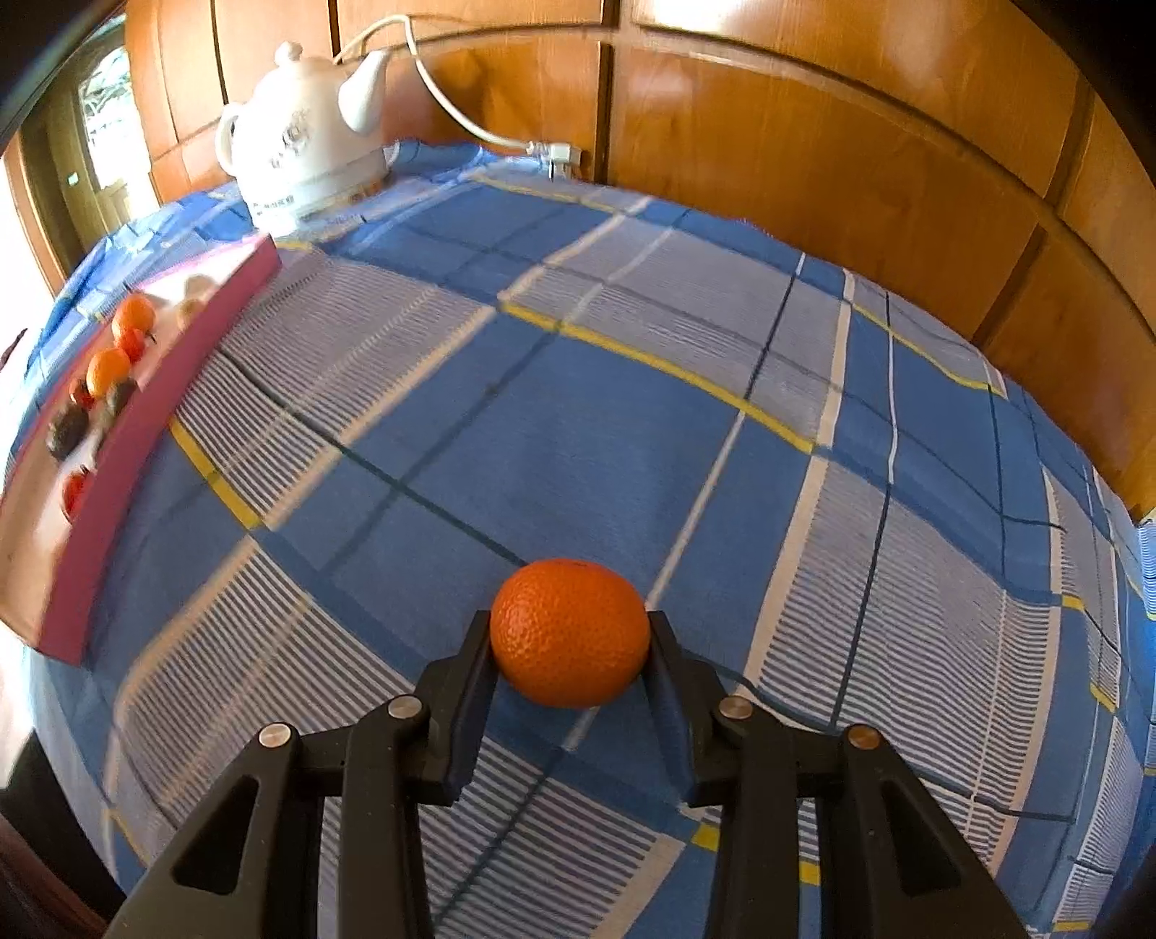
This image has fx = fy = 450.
Prompt: Which way does the cloth located at (491, 370) have to go in the picture to reach the orange located at (568, 624)? Up or down?
A) down
B) up
Response: A

Prompt: Hey, in this wrist-cam shot, is the white flowered electric kettle located at (307, 170) down or up from the cloth located at (491, 370)?
A) down
B) up
Response: B

Prompt: Does the orange located at (568, 624) have a width larger than 5 cm?
A) No
B) Yes
Response: A

Prompt: To bring the cloth located at (491, 370) to the white flowered electric kettle located at (307, 170), is the motion to the right or to the left in the image?
A) right
B) left
Response: B

Prompt: Which way, closer to the camera or farther from it, must the orange located at (568, 624) be carried to arrive at the white flowered electric kettle located at (307, 170)?
A) closer
B) farther
Response: B

